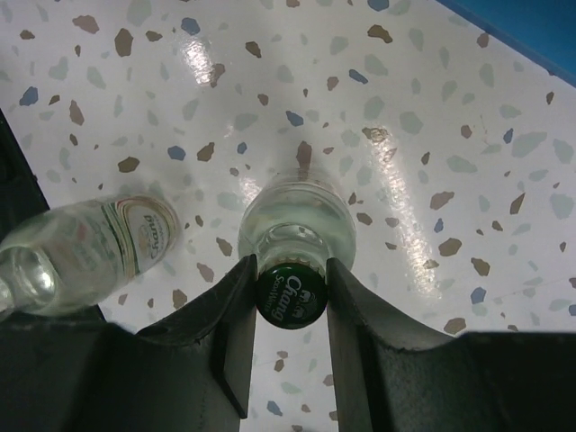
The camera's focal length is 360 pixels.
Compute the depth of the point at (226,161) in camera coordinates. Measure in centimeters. 29.6 centimeters.
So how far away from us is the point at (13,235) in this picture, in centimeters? 18.6 centimeters.
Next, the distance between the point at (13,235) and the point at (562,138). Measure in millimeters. 367 millimeters.
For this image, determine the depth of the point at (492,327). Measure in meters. 0.302 meters.
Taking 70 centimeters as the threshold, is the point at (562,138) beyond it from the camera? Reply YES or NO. NO.
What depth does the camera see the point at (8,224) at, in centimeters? 32.5 centimeters.
